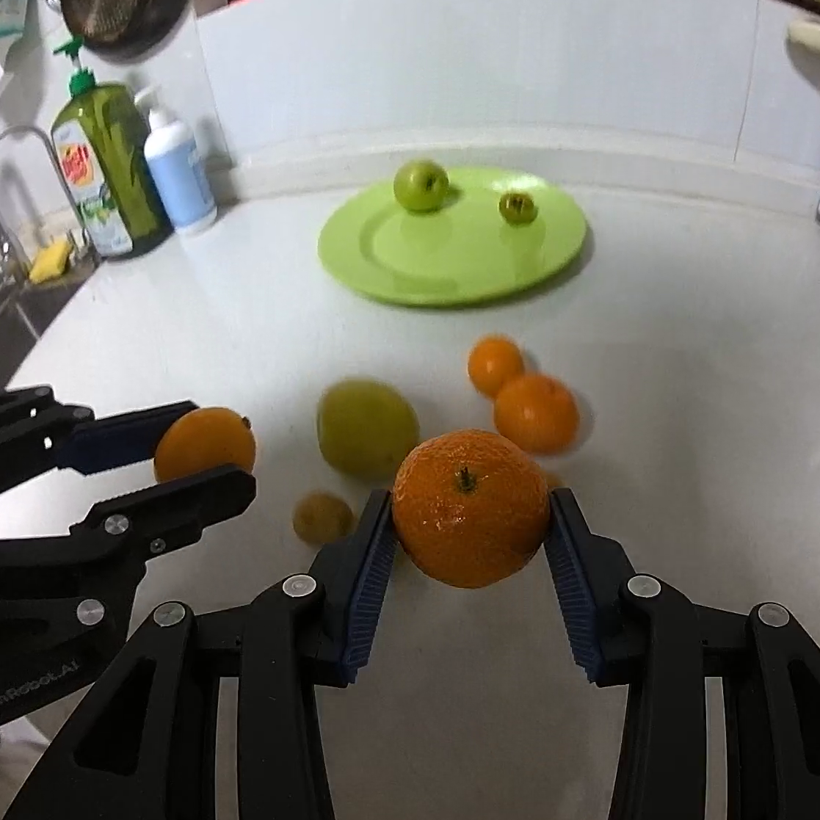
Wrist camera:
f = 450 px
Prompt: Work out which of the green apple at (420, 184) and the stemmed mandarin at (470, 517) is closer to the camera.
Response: The stemmed mandarin

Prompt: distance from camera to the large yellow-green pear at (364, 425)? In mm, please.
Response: 197 millimeters

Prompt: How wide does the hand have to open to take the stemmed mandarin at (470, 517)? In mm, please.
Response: 37 millimeters

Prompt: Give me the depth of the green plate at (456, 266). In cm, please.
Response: 34.0 centimeters

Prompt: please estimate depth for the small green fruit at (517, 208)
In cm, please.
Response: 36.1 centimeters

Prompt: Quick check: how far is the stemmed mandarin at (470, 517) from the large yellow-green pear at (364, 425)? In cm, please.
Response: 11.2 centimeters

